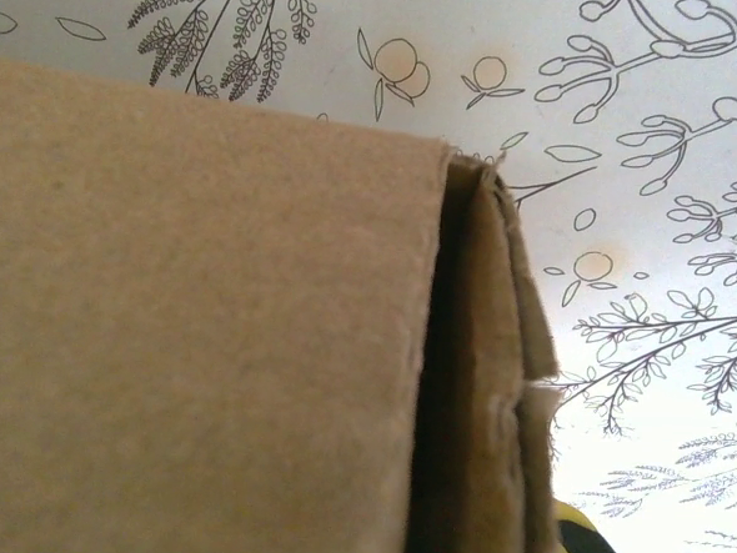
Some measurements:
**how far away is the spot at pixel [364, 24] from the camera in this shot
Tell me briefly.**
In camera coordinates, the spot at pixel [364, 24] has a depth of 104 mm.

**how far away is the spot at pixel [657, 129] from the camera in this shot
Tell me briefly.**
In camera coordinates, the spot at pixel [657, 129] has a depth of 101 mm.

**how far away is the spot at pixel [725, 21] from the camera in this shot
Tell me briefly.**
In camera coordinates, the spot at pixel [725, 21] has a depth of 88 mm.

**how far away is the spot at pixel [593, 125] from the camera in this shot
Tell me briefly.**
In camera coordinates, the spot at pixel [593, 125] has a depth of 104 mm.

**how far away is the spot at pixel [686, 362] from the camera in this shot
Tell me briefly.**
In camera coordinates, the spot at pixel [686, 362] has a depth of 132 mm.

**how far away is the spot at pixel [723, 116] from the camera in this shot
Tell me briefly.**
In camera coordinates, the spot at pixel [723, 116] has a depth of 96 mm.

